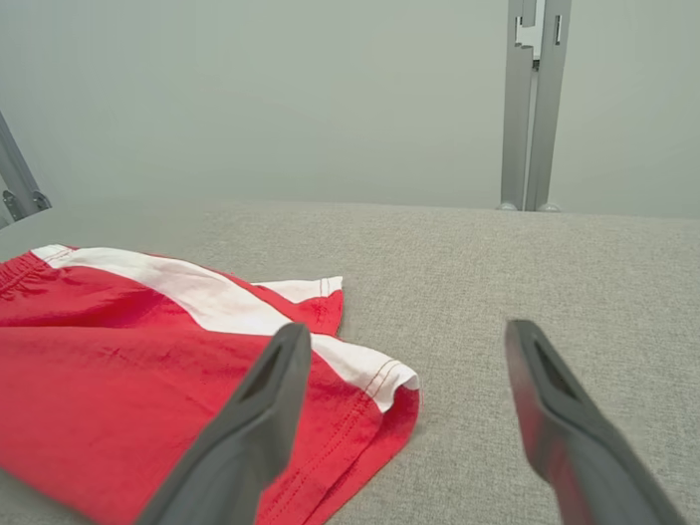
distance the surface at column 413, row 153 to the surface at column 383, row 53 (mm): 154
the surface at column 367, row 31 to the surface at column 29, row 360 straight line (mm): 618
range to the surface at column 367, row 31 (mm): 729
